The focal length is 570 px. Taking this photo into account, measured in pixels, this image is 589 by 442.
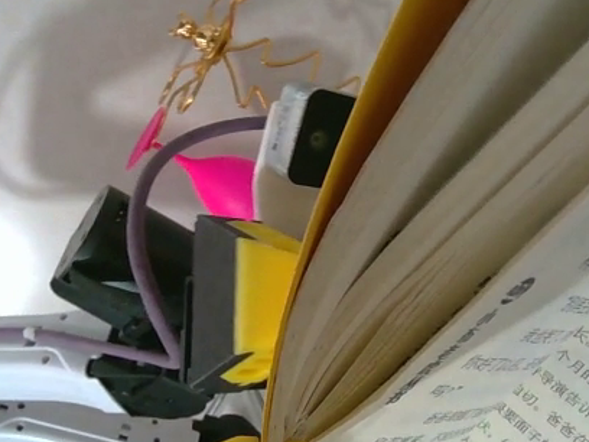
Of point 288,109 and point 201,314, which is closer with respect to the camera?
point 201,314

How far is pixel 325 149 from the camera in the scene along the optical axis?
0.820 ft

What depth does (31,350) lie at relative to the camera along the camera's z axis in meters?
0.364

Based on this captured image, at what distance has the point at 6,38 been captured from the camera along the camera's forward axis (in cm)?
64.5

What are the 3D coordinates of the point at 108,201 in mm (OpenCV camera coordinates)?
(-95, -10, 286)

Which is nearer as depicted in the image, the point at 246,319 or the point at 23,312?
the point at 246,319

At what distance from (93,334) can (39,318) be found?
0.176 ft

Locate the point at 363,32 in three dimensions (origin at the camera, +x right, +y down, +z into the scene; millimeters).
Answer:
(92, -255, 789)

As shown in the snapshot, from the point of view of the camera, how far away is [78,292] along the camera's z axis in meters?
0.287

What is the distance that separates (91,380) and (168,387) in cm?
5.3

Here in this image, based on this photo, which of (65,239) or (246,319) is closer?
(246,319)

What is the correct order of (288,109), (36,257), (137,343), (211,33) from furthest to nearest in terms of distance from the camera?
(36,257), (211,33), (137,343), (288,109)

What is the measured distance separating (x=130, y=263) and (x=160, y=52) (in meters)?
0.497

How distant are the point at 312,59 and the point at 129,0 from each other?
0.806ft

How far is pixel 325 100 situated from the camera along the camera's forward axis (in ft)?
0.808

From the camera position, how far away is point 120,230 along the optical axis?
0.912 ft

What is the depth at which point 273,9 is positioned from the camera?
2.425 feet

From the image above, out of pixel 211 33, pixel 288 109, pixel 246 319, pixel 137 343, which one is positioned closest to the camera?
pixel 246 319

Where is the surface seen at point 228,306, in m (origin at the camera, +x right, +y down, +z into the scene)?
(-0.020, 0.026, 0.169)

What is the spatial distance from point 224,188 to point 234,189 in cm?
1.1

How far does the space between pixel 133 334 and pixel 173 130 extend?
464mm

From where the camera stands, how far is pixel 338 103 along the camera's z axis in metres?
0.247

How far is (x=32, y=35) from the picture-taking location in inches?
25.71
